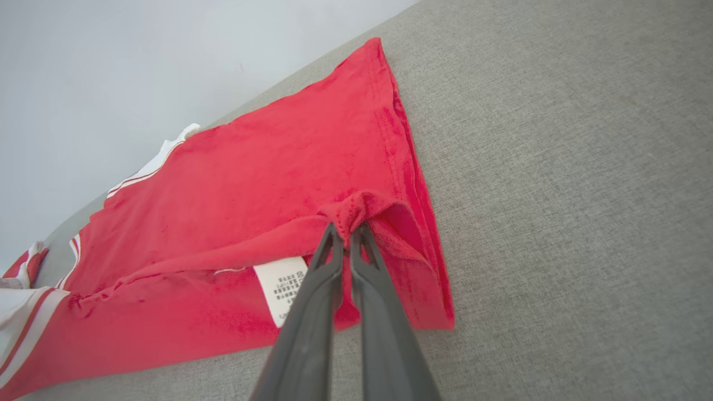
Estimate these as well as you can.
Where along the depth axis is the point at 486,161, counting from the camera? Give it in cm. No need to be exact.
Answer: 16 cm
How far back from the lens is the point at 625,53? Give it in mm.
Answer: 157 mm
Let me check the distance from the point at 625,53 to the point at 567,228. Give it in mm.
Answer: 128 mm
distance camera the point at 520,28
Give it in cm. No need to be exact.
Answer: 20 cm
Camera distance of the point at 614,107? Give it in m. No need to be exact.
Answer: 0.14 m
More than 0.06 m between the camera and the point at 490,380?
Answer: yes
